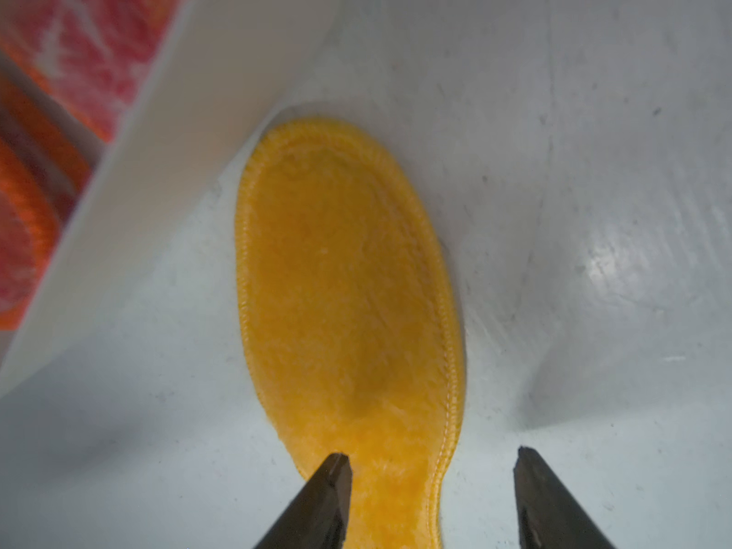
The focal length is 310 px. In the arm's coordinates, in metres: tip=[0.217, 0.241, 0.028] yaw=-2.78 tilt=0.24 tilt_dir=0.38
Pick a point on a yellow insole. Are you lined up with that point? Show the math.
Yellow insole: pixel (348, 285)
Where the gripper would land: (418, 433)
Offset right in the image ≈ -0.022 m
Offset up in the image ≈ 0.047 m
Image right, in the arm's axes = (cos(yaw), sin(yaw)) = (cos(-2.78), sin(-2.78)) = (-0.935, -0.354)
Image up, in the arm's axes = (-sin(yaw), cos(yaw)) = (0.354, -0.935)
Move = offset right * image right + offset up * image up = -0.022 * (-0.935, -0.354) + 0.047 * (0.354, -0.935) = (0.037, -0.036) m
Target = tip + move = (0.217, 0.241) + (0.037, -0.036) = (0.254, 0.205) m
Length of the move = sqrt(0.037^2 + (-0.036)^2) = 0.052 m
Lined up (within 0.02 m)? 0.052 >= 0.02, so no
